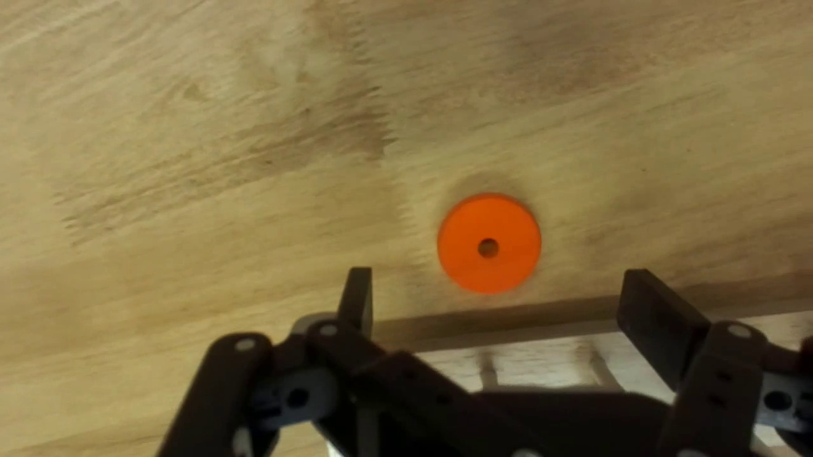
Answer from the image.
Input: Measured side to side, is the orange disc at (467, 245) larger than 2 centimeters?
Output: Yes
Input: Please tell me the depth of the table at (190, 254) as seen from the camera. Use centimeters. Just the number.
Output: 18.5
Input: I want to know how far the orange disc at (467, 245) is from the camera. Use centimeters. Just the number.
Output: 17.1
